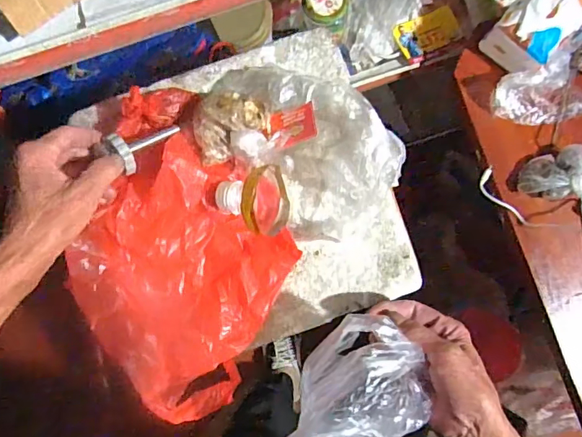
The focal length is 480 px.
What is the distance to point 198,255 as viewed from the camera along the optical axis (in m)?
0.454

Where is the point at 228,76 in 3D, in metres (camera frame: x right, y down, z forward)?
(-0.064, -0.143, 0.484)

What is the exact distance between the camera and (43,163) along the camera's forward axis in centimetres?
35.9

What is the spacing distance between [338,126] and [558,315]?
442 mm

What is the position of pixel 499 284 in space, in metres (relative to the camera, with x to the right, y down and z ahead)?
(0.376, 0.120, 0.873)

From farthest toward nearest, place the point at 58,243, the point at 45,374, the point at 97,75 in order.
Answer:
the point at 97,75, the point at 45,374, the point at 58,243

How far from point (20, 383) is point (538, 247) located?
0.695m

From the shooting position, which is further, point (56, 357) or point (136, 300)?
point (56, 357)

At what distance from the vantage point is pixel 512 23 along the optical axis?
0.647 m

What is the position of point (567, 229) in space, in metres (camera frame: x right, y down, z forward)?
(0.380, 0.015, 0.669)

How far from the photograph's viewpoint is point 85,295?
1.417ft

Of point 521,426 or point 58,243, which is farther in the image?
point 521,426

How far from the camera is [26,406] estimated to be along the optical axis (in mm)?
556

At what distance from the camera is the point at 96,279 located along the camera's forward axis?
433 millimetres

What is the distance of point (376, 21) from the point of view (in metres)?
0.756

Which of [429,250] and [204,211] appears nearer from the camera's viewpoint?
[204,211]

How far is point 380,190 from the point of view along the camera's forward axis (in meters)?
0.450

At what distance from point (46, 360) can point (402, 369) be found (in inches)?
17.32

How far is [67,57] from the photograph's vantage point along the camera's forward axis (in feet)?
1.435

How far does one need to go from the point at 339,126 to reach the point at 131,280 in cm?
24.2

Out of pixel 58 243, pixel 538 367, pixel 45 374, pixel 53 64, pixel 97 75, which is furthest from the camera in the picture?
pixel 538 367

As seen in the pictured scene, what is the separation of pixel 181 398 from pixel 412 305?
0.232 m

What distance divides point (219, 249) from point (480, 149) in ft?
1.429
